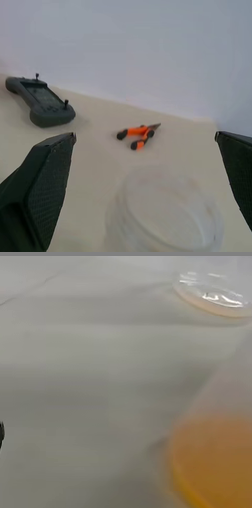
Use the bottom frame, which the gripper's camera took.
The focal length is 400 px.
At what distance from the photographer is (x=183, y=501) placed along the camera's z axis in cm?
16.5

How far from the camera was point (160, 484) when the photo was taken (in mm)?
170

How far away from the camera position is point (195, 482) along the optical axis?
17.1cm

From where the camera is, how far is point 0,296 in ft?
1.011

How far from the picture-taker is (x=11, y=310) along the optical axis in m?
0.291
